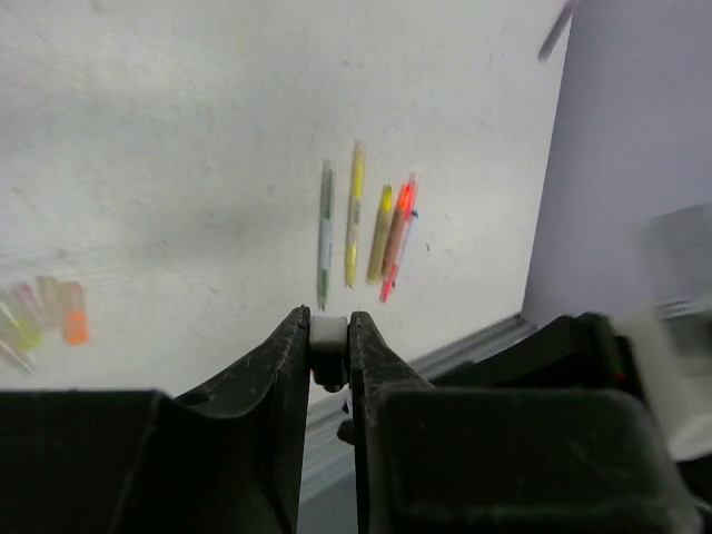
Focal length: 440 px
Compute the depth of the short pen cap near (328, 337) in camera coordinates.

12.8 cm

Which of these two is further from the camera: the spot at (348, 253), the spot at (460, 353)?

The spot at (460, 353)

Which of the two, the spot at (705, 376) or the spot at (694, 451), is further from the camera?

The spot at (694, 451)

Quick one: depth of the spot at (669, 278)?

13.4 cm

